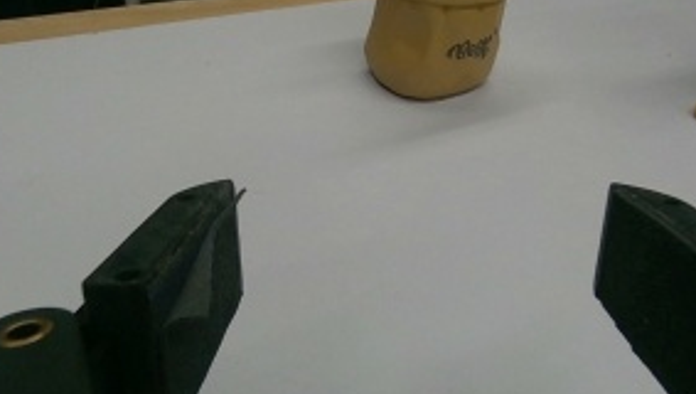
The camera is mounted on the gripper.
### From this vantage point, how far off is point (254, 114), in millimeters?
The depth is 307 millimeters.

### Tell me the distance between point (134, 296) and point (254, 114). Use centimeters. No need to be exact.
Just about 25 centimeters.

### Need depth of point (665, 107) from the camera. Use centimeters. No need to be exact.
About 35 centimeters.

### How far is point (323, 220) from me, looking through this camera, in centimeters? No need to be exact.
24 centimeters, roughly.

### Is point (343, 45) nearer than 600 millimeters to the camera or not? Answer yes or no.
Yes.

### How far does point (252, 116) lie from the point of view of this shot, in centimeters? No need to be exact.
31 centimeters, roughly.

